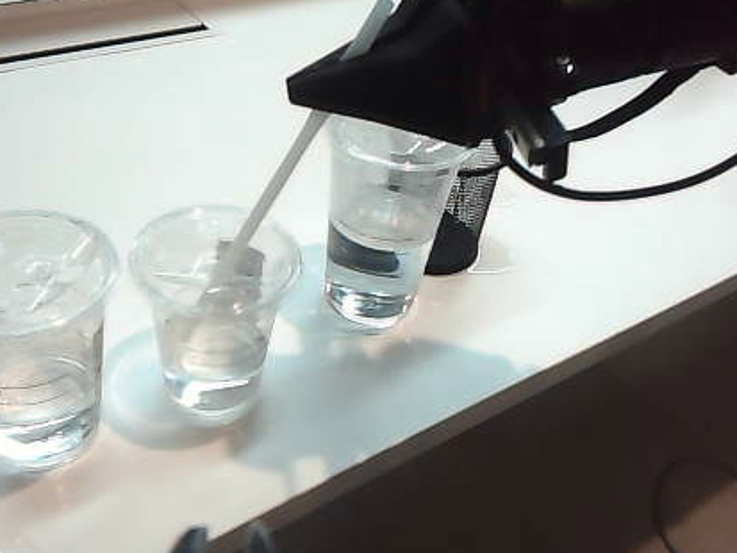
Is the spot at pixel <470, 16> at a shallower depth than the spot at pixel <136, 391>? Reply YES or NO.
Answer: YES
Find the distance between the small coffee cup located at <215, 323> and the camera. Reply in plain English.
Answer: 447 millimetres from the camera.
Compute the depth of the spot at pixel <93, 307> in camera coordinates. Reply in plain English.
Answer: It's about 393 millimetres away.
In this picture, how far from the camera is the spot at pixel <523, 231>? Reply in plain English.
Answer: Roughly 694 millimetres.
